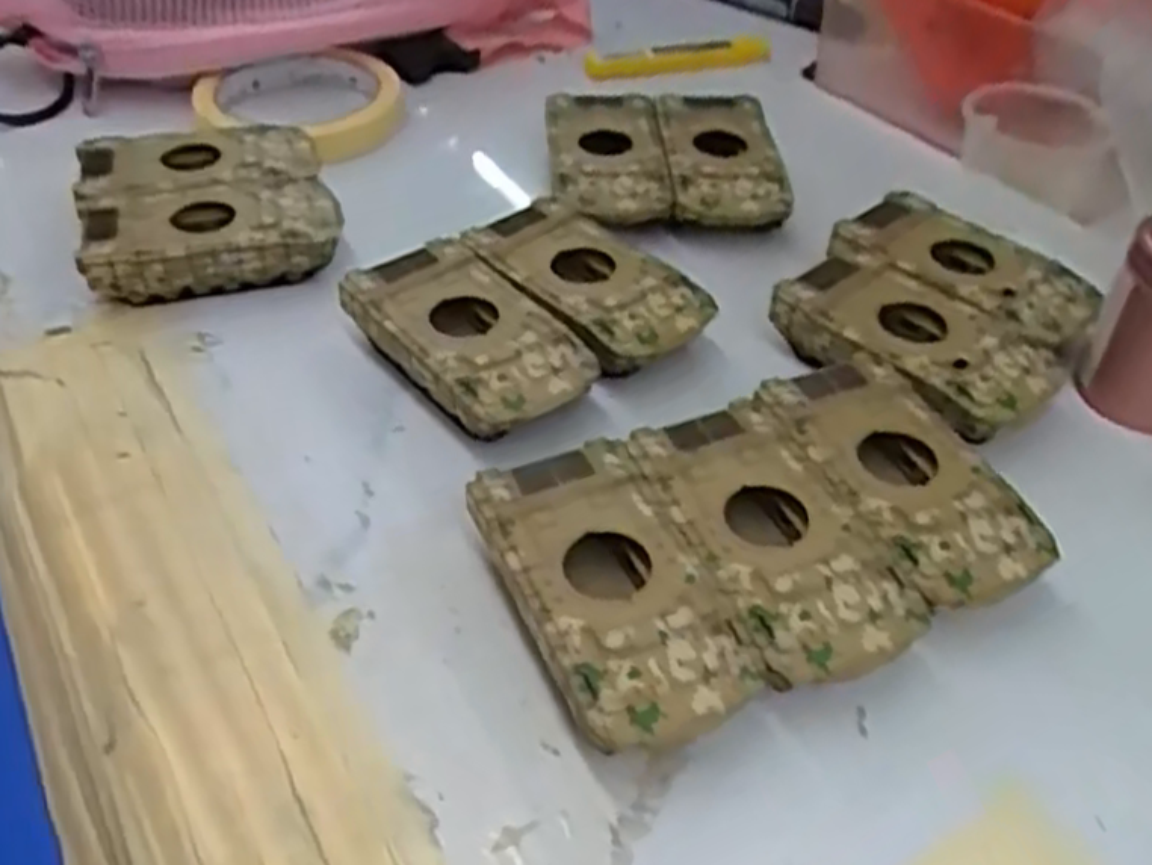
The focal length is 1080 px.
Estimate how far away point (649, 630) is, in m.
0.288
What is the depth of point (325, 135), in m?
0.523
